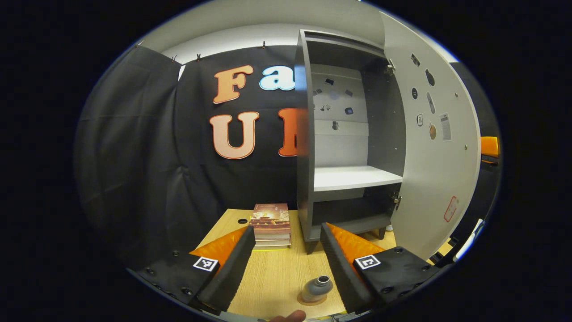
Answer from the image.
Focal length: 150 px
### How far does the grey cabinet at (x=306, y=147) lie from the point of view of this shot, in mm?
395 millimetres

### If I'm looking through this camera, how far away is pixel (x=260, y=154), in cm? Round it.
84 centimetres

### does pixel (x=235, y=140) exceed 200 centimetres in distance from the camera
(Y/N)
N

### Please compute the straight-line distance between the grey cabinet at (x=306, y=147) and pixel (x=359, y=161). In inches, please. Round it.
17 inches

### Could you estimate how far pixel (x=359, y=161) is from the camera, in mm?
677 millimetres

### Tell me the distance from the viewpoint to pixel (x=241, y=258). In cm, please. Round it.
9 centimetres

